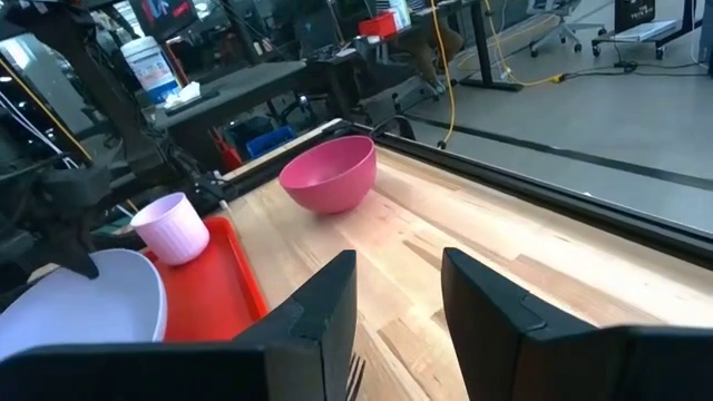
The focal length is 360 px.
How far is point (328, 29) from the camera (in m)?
3.279
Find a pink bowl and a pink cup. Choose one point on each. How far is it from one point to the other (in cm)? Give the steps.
Pink bowl: at (318, 170), depth ≈ 60.4 cm
Pink cup: at (167, 223), depth ≈ 53.2 cm
Gap across the image ≈ 23.0 cm
Depth gap = 60.4 - 53.2 = 7.2 cm
Distance = sqrt(gap across the image^2 + depth gap^2) = sqrt(23.0^2 + 7.2^2) = 24.1 cm
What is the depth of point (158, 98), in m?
1.199
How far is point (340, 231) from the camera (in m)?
0.505
